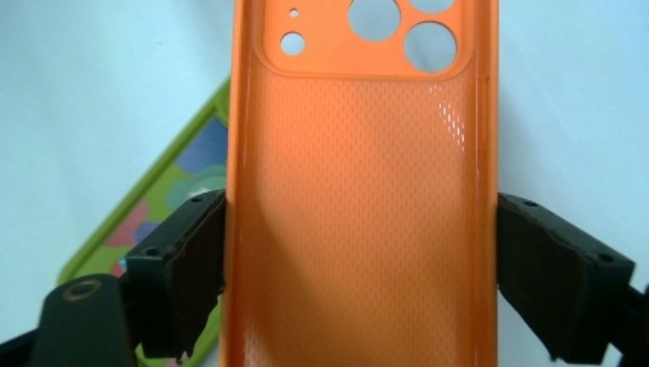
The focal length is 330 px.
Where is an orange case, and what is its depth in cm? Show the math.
Position in the image: (362, 234)
Opposite edges: (228, 181), (494, 183)
Span in pixels = √((494 − 228)² + (183 − 181)²) = 266 px
Actual span ≈ 6.7 cm
Depth = focal length × actual span ÷ span in pixels = 330 × 6.7 ÷ 266 = 8.3 cm
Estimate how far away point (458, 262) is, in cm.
8.7
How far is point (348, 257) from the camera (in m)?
0.09
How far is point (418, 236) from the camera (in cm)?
8.8
